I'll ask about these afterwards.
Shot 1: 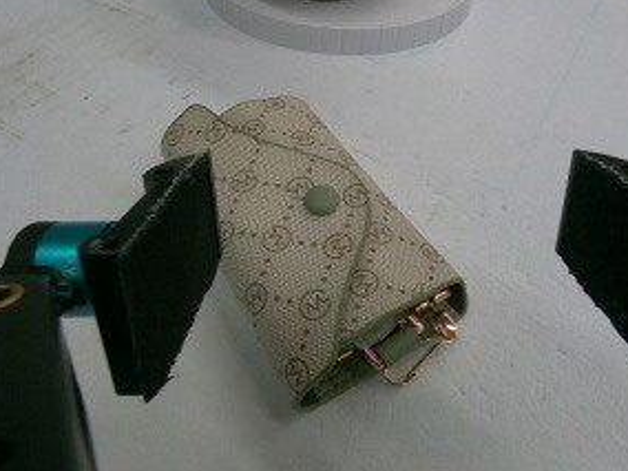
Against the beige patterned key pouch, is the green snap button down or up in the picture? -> up
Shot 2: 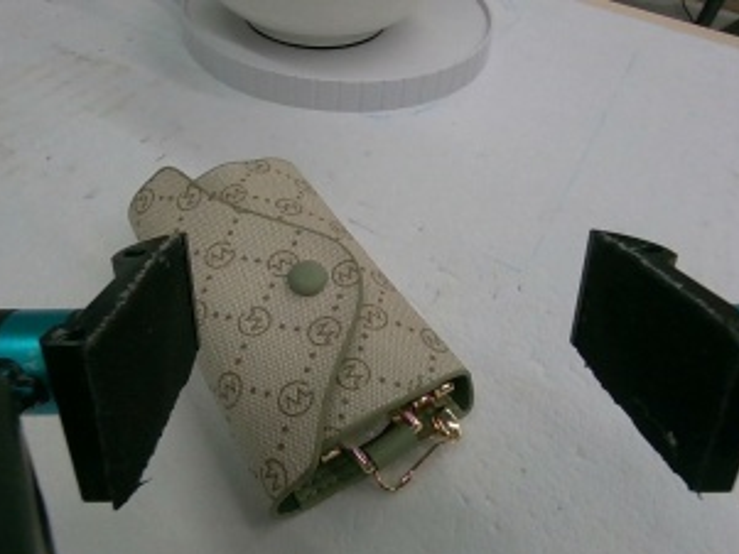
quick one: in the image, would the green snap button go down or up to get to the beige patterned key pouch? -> down
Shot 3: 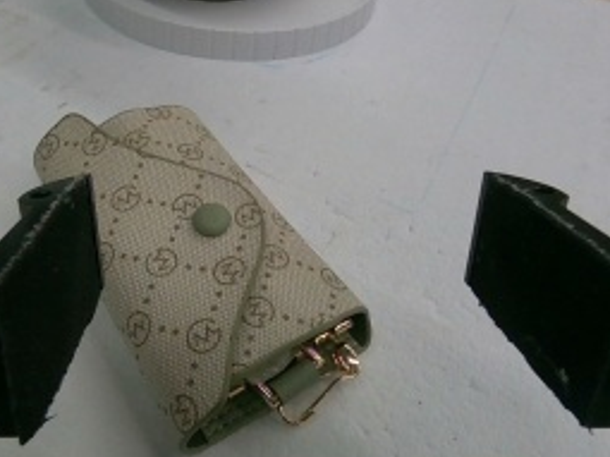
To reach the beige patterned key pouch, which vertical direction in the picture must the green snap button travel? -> down
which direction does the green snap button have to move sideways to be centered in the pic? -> right
